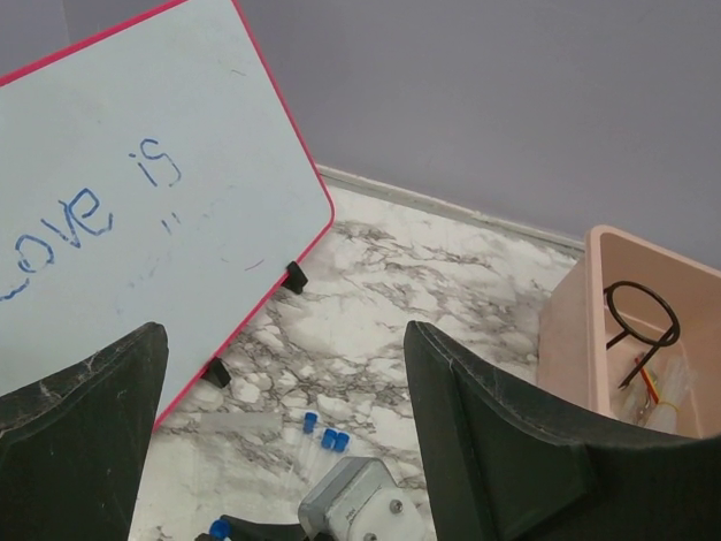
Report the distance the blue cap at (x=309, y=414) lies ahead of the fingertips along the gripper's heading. 12.9 cm
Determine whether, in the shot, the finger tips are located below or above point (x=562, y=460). above
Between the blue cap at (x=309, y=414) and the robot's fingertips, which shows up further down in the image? the blue cap at (x=309, y=414)
